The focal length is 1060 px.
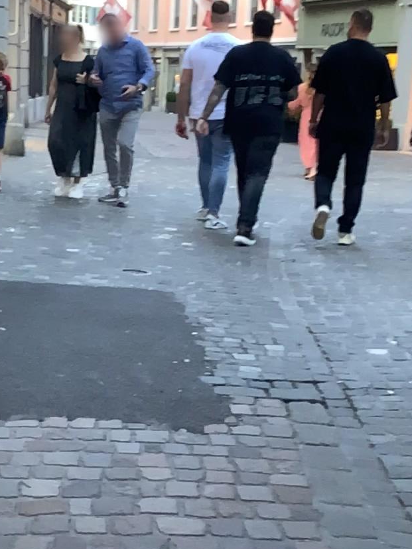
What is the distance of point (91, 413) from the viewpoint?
12.0ft

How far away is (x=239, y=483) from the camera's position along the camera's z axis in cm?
316

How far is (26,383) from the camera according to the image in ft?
12.8

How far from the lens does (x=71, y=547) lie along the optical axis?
2.64 meters
